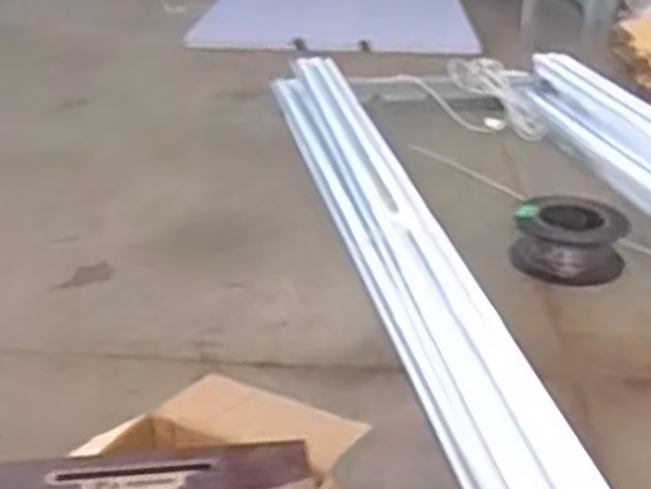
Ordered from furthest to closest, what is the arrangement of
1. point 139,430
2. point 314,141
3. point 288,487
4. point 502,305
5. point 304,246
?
point 314,141 > point 304,246 > point 502,305 > point 139,430 > point 288,487

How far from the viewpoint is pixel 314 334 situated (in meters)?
1.63

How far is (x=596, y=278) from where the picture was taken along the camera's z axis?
6.146 feet

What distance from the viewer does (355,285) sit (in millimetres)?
1841

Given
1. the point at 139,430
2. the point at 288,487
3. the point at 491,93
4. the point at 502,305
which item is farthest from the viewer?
the point at 491,93

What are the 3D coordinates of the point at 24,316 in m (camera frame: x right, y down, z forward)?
(-0.558, 0.133, 1.727)

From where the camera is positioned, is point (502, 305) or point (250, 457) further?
point (502, 305)

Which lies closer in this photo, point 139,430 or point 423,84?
point 139,430

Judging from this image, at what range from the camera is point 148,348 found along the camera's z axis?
1616mm

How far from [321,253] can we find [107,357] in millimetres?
539

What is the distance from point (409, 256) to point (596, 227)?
0.45 metres

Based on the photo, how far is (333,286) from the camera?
1.80 m

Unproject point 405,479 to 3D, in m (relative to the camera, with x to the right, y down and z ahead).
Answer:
(0.114, 0.329, 1.307)

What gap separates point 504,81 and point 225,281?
137.3cm

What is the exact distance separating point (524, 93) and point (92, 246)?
141.0 cm

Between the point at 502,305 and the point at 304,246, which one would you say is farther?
the point at 304,246

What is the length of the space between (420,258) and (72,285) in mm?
689

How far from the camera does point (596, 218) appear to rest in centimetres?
188.0

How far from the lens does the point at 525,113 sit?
271.8 cm

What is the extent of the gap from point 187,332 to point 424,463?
0.53 meters

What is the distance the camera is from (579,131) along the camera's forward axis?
2.65 meters

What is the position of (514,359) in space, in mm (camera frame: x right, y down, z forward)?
(294, 178, 1436)

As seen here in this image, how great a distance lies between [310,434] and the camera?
1165 millimetres
